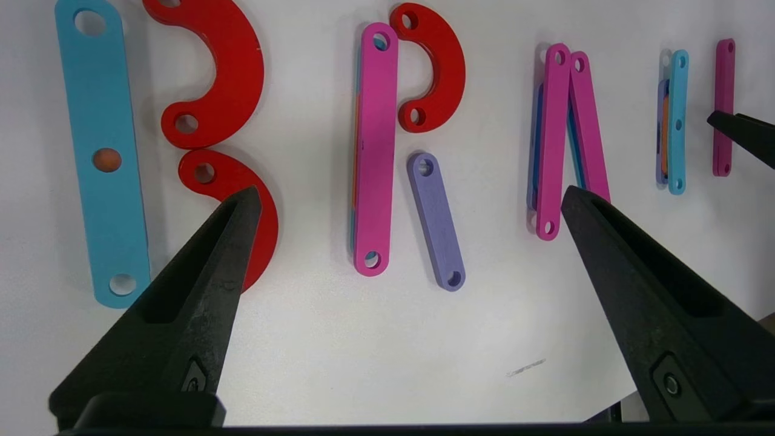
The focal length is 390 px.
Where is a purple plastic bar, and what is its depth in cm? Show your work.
Position in the image: (424, 168)
Edges: (419, 153), (454, 291)
Apparent span = √((454 − 419)² + (291 − 153)²) = 142 px
Real span ≈ 8.7 cm
Distance from the camera = focal length × real span / apparent span = 390 × 8.7 / 142 = 23.9 cm
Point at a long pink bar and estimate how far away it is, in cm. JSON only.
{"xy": [582, 92], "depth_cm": 26.9}
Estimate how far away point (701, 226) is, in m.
0.380
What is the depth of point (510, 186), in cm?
26.2
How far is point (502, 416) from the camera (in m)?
0.280
